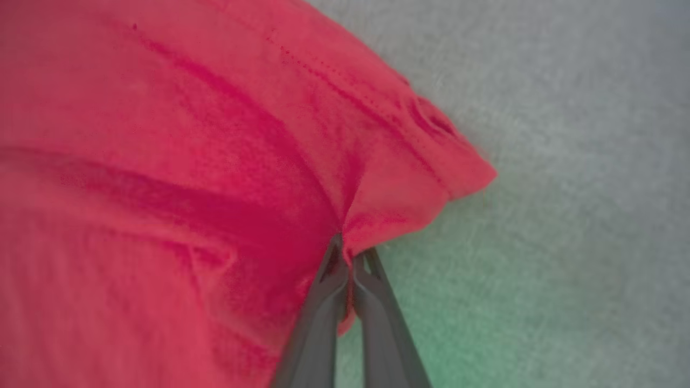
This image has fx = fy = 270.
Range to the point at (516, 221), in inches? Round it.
4 in
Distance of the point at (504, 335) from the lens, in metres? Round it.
0.11 m
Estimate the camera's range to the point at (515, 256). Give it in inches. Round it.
4 in
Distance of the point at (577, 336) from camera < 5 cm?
No
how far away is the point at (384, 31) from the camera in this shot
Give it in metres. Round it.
0.12 m
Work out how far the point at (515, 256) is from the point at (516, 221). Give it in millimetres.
15 mm
